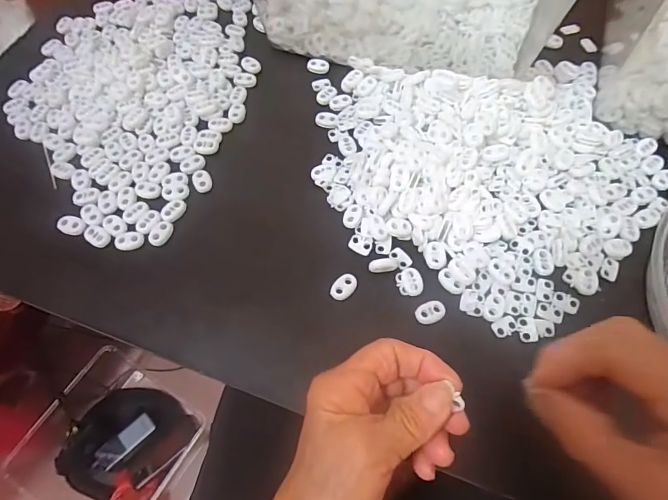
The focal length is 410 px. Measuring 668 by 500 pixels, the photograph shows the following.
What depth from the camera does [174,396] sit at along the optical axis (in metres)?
0.956

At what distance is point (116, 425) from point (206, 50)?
86.0 cm

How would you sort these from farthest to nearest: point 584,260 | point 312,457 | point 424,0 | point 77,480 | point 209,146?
point 77,480
point 424,0
point 209,146
point 584,260
point 312,457

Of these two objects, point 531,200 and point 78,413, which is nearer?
point 531,200

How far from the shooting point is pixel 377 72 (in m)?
0.399

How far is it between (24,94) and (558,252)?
0.512m

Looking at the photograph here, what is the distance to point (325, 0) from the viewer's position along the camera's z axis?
0.410 m

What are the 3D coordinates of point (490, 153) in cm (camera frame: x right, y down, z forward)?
(13.5, -8.4, 35.4)

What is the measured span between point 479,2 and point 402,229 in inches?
10.96

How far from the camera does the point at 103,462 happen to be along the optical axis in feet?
2.941

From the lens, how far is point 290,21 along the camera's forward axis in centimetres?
41.5

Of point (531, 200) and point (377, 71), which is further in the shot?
point (377, 71)

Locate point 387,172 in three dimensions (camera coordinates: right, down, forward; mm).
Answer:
(45, -65, 343)

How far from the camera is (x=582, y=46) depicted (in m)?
0.432

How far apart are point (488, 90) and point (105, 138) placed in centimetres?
35.0

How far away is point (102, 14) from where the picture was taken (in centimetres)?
46.0

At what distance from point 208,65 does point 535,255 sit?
0.356m

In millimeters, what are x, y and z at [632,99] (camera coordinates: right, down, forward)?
(253, -127, 347)

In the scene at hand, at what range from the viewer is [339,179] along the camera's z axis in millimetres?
357

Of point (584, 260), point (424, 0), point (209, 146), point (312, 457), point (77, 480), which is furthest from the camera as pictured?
point (77, 480)

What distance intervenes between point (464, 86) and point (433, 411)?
0.928 feet

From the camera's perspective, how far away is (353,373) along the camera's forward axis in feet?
0.698
